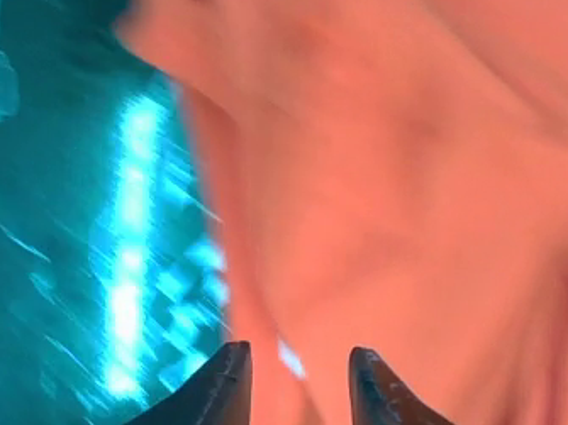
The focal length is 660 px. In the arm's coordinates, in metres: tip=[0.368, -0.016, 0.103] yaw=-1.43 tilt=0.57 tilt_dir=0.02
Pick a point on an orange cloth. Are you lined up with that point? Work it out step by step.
Orange cloth: pixel (536, 170)
Going straight down, the gripper lands at: (284, 261)
Gap right in the picture ≈ 0.087 m
Gap up in the picture ≈ 0.032 m
Picture right, in the arm's axes = (cos(yaw), sin(yaw)) = (cos(-1.43), sin(-1.43)) = (0.140, -0.990)
Picture up, in the arm's axes = (-sin(yaw), cos(yaw)) = (0.990, 0.140)
Move = gap right × picture right + gap up × picture up = 0.087 × (0.140, -0.990) + 0.032 × (0.990, 0.140) = (0.044, -0.082) m
Goal = tip + move = (0.368, -0.016) + (0.044, -0.082) = (0.412, -0.098) m
Distance to move = √(0.044² + (-0.082)²) = 0.093 m
Lined up (within 0.02 m)? 0.093 ≥ 0.02, so no
